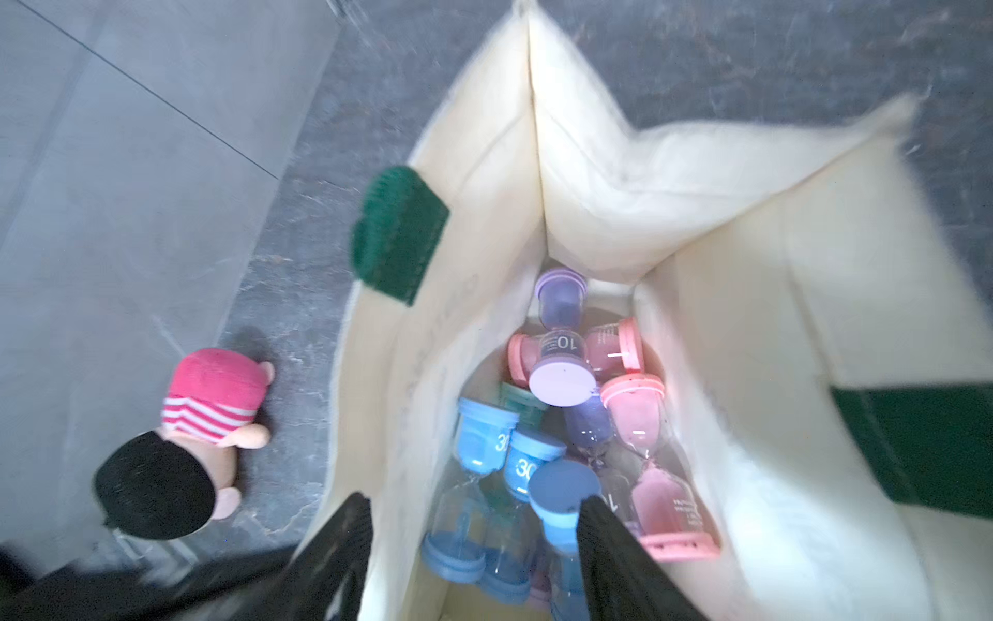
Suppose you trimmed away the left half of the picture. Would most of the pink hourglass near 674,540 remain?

Yes.

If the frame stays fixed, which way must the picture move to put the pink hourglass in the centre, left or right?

Left.

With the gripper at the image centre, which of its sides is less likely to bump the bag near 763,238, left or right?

Left.

